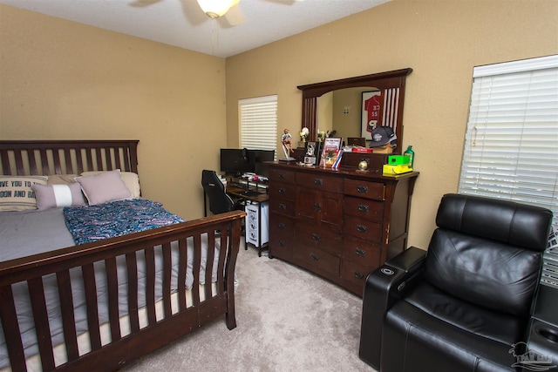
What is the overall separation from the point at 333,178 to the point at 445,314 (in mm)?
1274

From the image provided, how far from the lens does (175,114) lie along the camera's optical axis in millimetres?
3789

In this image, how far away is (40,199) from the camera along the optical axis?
2.44 metres

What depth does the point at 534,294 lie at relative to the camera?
1.50 metres

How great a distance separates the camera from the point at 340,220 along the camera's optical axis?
7.87 feet

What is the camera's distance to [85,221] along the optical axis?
6.87 feet

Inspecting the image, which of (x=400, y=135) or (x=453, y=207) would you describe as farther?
(x=400, y=135)

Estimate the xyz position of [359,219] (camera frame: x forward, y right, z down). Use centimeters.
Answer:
(227, 68, 28)

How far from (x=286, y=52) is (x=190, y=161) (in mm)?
2049

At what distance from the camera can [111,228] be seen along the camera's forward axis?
195cm

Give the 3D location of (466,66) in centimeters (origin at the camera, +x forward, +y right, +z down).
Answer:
(201, 140, -90)

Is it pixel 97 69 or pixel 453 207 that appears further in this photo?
pixel 97 69

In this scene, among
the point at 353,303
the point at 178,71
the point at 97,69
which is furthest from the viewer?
the point at 178,71

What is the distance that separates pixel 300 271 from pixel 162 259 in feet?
5.35

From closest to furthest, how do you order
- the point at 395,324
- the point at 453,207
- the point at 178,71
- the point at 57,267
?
the point at 57,267 → the point at 395,324 → the point at 453,207 → the point at 178,71

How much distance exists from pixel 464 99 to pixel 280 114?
2028 mm

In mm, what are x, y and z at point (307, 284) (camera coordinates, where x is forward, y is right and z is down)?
(2604, 275, 957)

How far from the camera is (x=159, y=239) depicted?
1.51 meters

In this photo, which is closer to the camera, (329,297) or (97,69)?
(329,297)

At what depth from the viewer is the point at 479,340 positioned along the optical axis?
1.29 meters

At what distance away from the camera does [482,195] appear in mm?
2047

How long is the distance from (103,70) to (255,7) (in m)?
1.96

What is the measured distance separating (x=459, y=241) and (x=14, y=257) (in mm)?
2716
